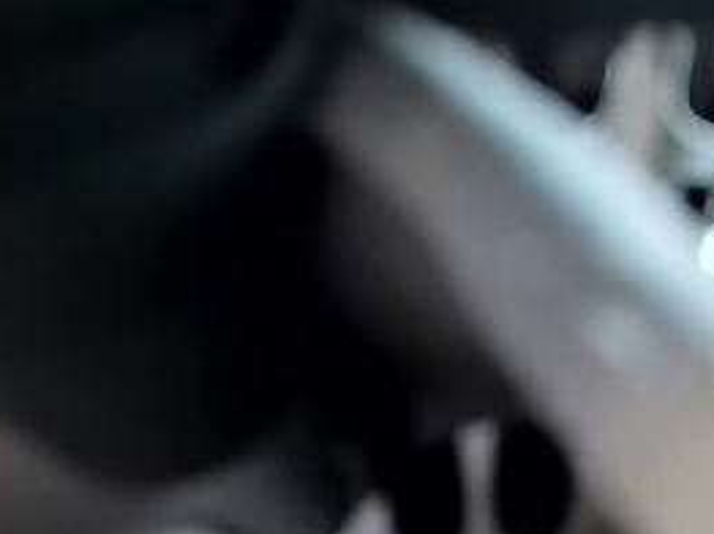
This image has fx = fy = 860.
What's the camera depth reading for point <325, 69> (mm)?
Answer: 70mm
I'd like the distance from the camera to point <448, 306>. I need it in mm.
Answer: 85mm
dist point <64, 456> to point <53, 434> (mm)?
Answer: 3mm
